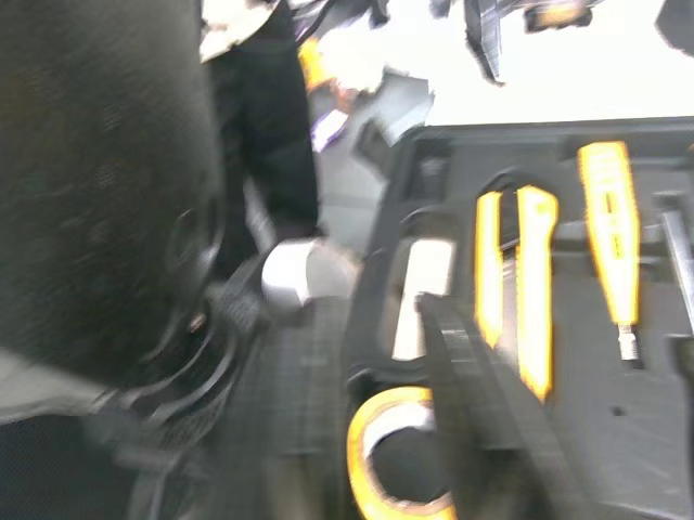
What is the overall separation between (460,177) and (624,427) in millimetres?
132

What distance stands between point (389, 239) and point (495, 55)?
162mm

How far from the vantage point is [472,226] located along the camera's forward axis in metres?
0.200

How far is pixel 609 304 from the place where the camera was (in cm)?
16.8

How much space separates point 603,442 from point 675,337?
0.052 metres

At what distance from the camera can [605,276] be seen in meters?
0.176

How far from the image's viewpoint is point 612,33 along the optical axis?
0.898ft

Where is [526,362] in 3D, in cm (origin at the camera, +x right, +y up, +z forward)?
(6.6, -3.7, 15.6)

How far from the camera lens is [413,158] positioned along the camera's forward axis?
240 millimetres

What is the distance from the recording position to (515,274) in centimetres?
18.0

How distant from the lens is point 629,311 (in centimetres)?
16.5

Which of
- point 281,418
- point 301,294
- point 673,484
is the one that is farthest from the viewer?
point 301,294

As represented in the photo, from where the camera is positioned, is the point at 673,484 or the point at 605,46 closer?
the point at 673,484

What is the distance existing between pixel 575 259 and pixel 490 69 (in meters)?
0.156

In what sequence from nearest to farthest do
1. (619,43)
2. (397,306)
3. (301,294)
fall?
(397,306), (619,43), (301,294)

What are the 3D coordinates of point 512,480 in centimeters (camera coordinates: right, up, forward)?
(2.3, -3.0, 5.8)

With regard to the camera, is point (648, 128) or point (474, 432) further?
point (648, 128)

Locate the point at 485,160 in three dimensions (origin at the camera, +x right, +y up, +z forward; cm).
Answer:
(7.1, 5.3, 22.1)

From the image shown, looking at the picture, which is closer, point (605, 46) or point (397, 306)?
point (397, 306)

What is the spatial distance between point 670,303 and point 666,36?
0.194 m

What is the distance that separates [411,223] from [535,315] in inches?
2.90

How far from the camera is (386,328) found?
0.179 meters

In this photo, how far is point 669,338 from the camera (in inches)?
6.14
